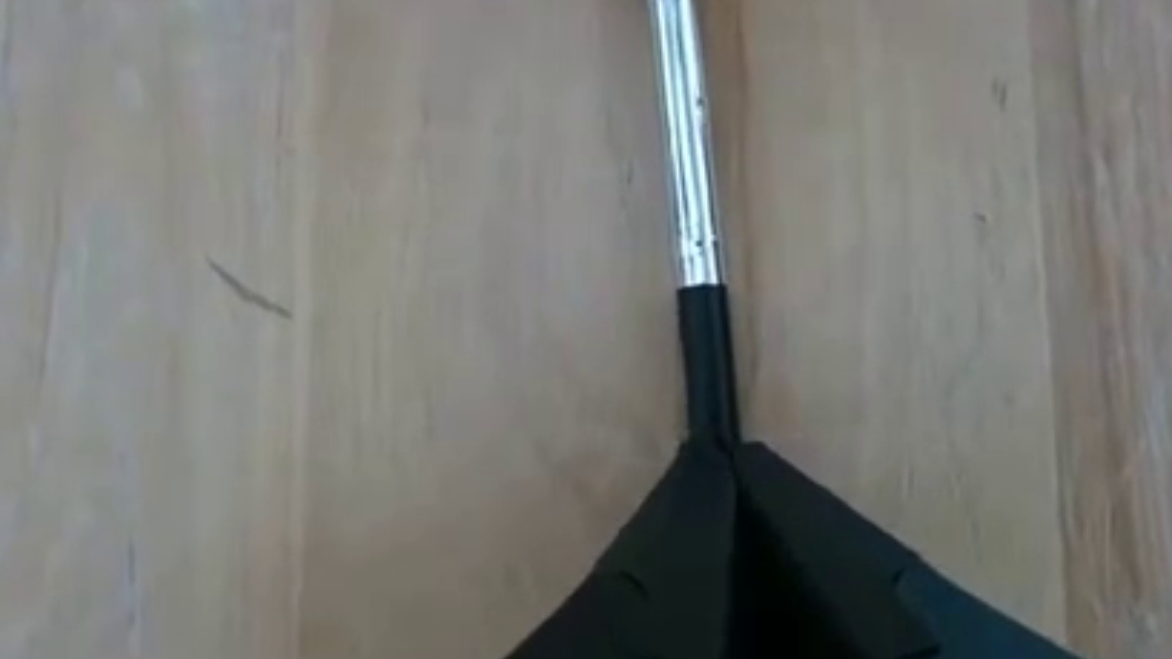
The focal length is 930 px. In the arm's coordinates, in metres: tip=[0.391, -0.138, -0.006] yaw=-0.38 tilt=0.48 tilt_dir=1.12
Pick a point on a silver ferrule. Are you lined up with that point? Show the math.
Silver ferrule: pixel (671, 4)
Going straight down, the gripper lands at: (709, 478)
Error right in the image ≈ -0.004 m
Error up in the image ≈ 0.056 m
Image right, in the arm's axes = (cos(yaw), sin(yaw)) = (cos(-0.38), sin(-0.38)) = (0.929, -0.371)
Image up, in the arm's axes = (-sin(yaw), cos(yaw)) = (0.371, 0.929)
Move = error right × image right + error up × image up = -0.004 × (0.929, -0.371) + 0.056 × (0.371, 0.929) = (0.017, 0.054) m
New position = tip + move = (0.391, -0.138) + (0.017, 0.054) = (0.408, -0.084) m
Distance to move = √(0.017² + 0.054²) = 0.057 m
Lined up (within 0.02 m)? 0.057 ≥ 0.02, so no
